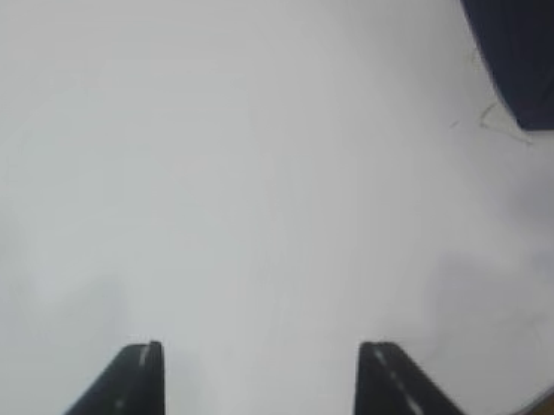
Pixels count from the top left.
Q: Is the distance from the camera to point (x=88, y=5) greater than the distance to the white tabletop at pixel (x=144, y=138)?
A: yep
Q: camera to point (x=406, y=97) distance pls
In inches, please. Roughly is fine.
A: Looks like 17 inches.
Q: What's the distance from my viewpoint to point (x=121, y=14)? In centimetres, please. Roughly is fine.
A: 48 centimetres, roughly.
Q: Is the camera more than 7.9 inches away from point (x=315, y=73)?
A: yep
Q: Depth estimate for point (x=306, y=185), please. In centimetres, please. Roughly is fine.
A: Depth: 40 centimetres.
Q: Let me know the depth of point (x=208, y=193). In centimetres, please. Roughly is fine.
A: It's 39 centimetres away.
